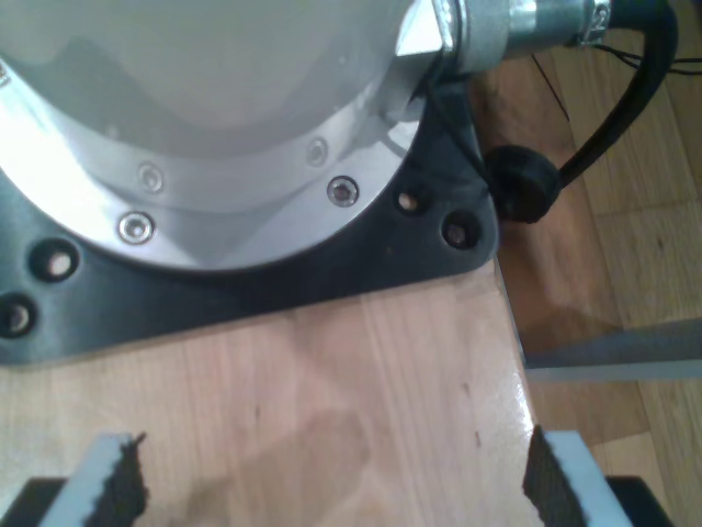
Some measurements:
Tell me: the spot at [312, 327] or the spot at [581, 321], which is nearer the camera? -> The spot at [312, 327]
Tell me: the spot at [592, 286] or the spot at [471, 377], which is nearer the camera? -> The spot at [471, 377]
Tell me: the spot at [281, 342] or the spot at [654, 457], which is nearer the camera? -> The spot at [281, 342]
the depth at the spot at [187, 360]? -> 18.0 cm
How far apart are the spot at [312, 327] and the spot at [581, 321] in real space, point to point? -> 91.8 cm
